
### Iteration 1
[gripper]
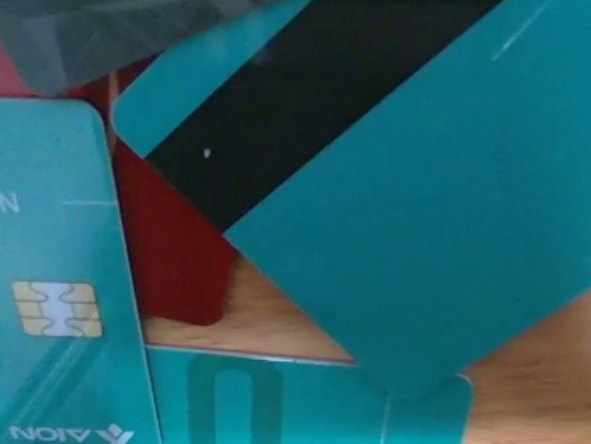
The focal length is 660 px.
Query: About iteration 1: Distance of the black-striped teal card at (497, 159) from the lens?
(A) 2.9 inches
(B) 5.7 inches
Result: A

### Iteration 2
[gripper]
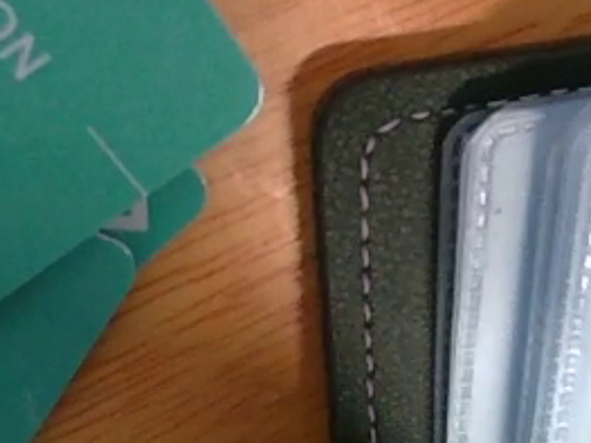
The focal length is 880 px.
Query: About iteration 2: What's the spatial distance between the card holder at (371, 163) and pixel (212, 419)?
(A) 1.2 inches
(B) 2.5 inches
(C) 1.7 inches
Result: A

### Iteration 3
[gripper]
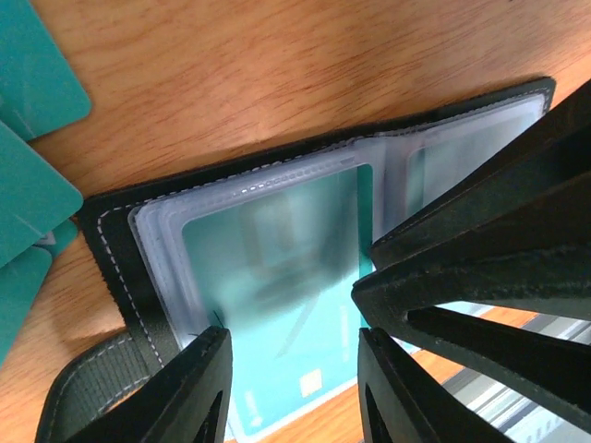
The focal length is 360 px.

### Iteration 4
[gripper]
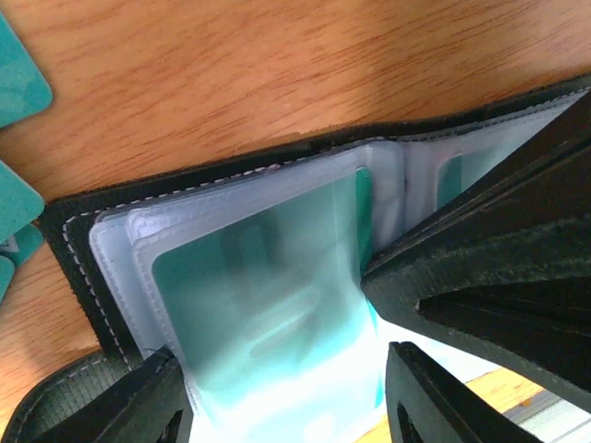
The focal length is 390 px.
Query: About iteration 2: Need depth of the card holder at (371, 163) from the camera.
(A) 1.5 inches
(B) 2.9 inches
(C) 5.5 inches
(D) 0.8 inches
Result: B
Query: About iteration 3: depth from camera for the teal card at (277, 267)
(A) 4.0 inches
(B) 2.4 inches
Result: A
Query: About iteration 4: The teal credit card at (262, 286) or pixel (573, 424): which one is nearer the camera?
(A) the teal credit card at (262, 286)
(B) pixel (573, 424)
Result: A
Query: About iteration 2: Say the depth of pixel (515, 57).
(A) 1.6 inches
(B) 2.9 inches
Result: B
